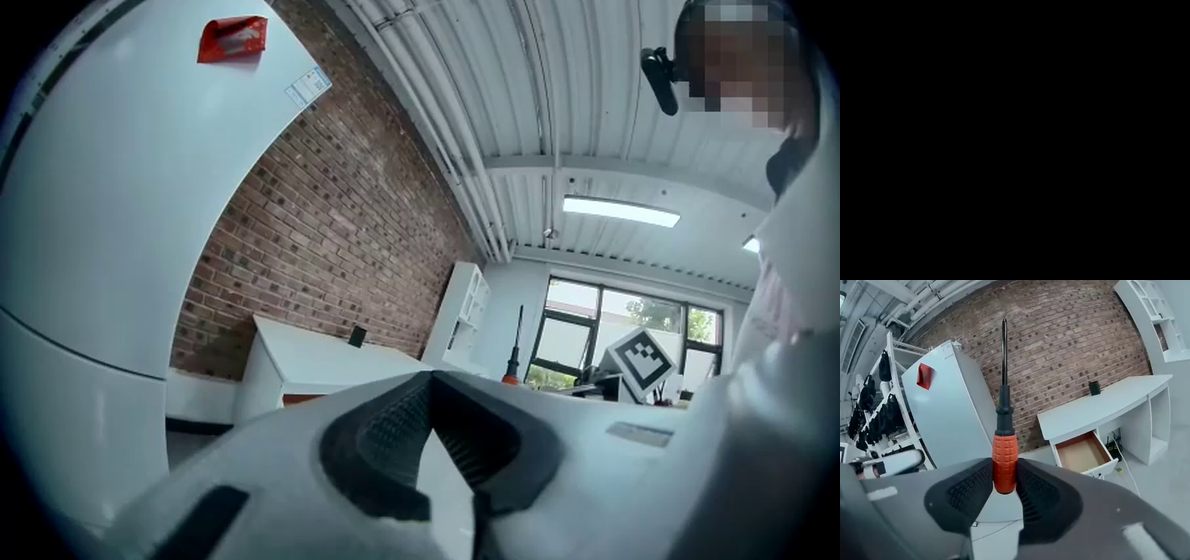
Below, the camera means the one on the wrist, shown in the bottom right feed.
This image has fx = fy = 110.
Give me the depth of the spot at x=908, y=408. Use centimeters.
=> About 71.6 centimeters.
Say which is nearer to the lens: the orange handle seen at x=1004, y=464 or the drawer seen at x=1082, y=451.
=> Looks like the orange handle.
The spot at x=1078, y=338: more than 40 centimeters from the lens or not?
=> Yes
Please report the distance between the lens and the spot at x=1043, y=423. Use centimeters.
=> The spot at x=1043, y=423 sits about 91.3 centimeters away.
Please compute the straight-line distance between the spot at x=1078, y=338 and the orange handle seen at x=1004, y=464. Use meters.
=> That's roughly 1.455 meters.
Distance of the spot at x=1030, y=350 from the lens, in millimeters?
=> 1065 millimeters or so.
